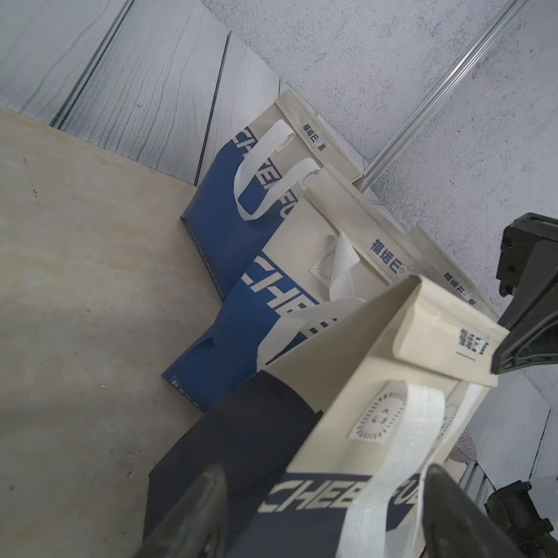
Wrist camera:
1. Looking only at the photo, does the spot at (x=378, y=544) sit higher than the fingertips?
No.
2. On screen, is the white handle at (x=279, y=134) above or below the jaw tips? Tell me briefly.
The white handle at (x=279, y=134) appears above the jaw tips in the photo.
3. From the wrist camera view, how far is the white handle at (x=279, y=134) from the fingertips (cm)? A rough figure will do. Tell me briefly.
My estimate: 42cm.
